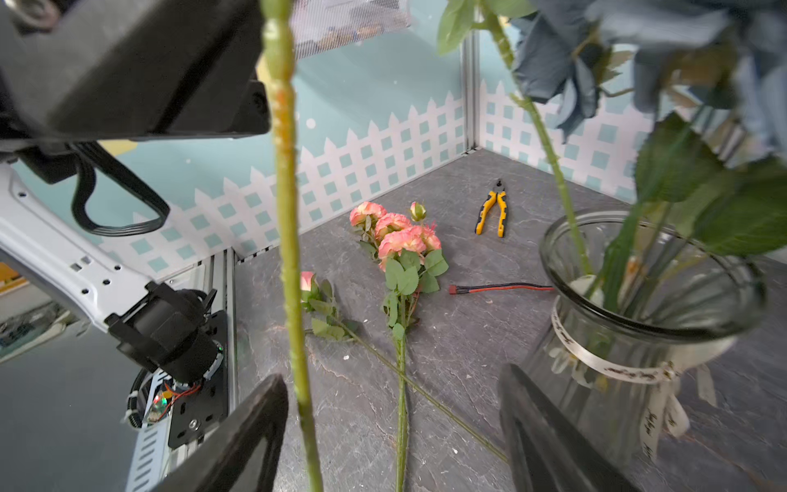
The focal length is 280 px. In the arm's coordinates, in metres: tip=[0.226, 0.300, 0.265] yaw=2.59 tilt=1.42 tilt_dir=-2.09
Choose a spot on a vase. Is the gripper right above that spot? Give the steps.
Vase: pixel (706, 303)
Where the gripper would land: below the picture
Offset right in the picture ~ 0.161 m
Offset up in the picture ~ 0.052 m
Picture right, in the arm's axes = (cos(yaw), sin(yaw)) = (cos(2.59), sin(2.59)) = (-0.852, 0.524)
Picture up, in the arm's axes = (-sin(yaw), cos(yaw)) = (-0.524, -0.852)
Move = offset right * picture right + offset up * picture up = 0.161 * (-0.852, 0.524) + 0.052 * (-0.524, -0.852) = (-0.164, 0.040) m
New position = tip + move = (0.226, 0.300) + (-0.164, 0.040) = (0.062, 0.340) m
Length of the move = sqrt((-0.164)**2 + 0.040**2) = 0.169 m
Lined up (within 0.02 m)? 0.169 >= 0.02, so no
